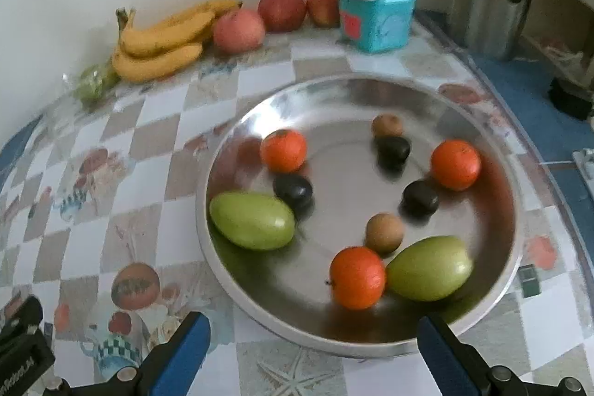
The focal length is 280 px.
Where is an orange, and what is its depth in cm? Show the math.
Location: (358, 269)
Edge pixels: (357, 246), (357, 309)
Apparent size = 309 - 246 = 63 px
Physical size: about 3.6 cm
Distance = focal length * physical size / apparent size = 280 * 3.6 / 63 = 16.0 cm
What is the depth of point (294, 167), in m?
0.214
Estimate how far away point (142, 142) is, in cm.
26.8
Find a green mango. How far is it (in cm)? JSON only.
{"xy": [432, 267], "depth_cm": 15.1}
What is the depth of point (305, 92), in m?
0.233
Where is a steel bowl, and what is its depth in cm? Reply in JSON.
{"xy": [280, 288], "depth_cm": 18.2}
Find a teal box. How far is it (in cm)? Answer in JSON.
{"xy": [378, 25], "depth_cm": 26.2}
